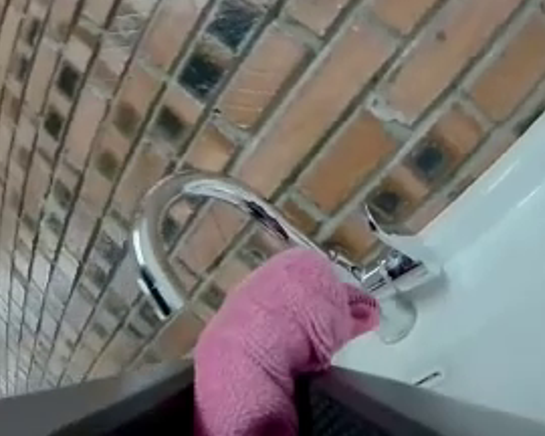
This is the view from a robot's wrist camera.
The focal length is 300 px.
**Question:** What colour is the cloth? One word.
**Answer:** Pink

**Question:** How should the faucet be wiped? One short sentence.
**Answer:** Wipe it gently with a soft cloth, without pulling hard on the spout.

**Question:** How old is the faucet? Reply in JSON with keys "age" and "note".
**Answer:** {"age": null, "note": "The photo can't show the faucet's age."}

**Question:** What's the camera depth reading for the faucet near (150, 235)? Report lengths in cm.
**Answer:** 17.9 cm

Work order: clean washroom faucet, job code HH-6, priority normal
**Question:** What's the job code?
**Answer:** It's HH-6.

